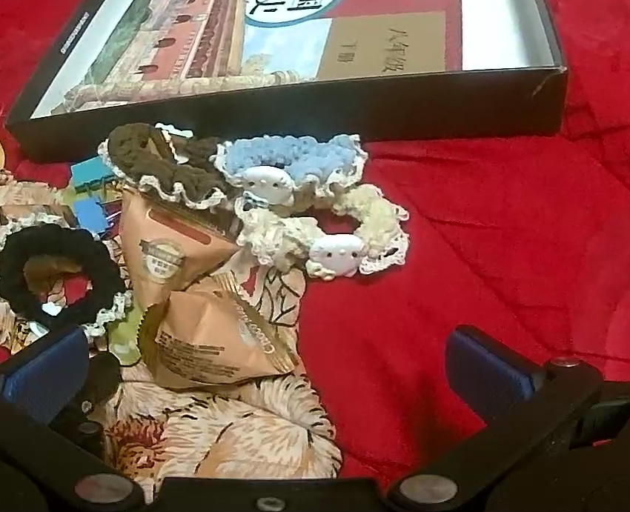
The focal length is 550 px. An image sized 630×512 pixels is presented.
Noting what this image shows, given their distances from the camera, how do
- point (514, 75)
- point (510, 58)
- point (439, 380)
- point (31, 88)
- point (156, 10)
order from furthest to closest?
point (156, 10) > point (31, 88) > point (510, 58) > point (514, 75) > point (439, 380)

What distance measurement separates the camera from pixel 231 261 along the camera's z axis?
0.259 metres

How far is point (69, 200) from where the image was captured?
1.008ft

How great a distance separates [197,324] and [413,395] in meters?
0.085

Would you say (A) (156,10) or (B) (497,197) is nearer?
(B) (497,197)

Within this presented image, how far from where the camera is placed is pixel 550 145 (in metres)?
0.251

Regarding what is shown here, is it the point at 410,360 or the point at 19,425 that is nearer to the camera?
the point at 19,425

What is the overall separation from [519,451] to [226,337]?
15.1 centimetres

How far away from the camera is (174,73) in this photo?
34.1 centimetres

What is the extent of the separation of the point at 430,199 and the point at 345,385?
96mm

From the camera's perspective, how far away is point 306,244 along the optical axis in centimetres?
21.7

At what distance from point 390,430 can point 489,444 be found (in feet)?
0.433

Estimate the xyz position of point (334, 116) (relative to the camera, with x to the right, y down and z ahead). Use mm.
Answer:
(10, -67, 263)

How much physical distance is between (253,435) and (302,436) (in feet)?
0.063

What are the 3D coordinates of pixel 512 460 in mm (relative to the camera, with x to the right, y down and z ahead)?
(26, 27, 66)

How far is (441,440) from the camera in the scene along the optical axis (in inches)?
7.48

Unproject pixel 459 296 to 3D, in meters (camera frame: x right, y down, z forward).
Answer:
(0.060, 0.017, 0.223)

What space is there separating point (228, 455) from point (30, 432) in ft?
0.493

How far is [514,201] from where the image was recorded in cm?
24.0

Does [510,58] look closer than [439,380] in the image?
No

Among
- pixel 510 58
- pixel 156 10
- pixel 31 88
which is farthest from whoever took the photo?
pixel 156 10

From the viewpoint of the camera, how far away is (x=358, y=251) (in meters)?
0.220

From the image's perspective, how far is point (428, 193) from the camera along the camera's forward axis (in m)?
0.253
